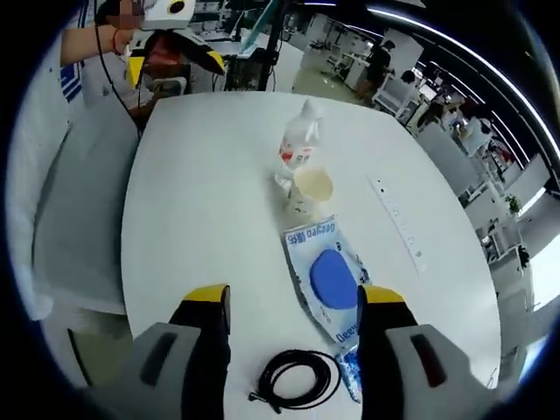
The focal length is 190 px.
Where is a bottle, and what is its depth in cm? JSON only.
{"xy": [300, 142], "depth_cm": 27.3}
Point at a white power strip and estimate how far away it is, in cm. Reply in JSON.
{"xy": [416, 255], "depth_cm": 35.9}
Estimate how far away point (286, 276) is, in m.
0.269
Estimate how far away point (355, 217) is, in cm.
37.1
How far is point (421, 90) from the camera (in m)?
2.235
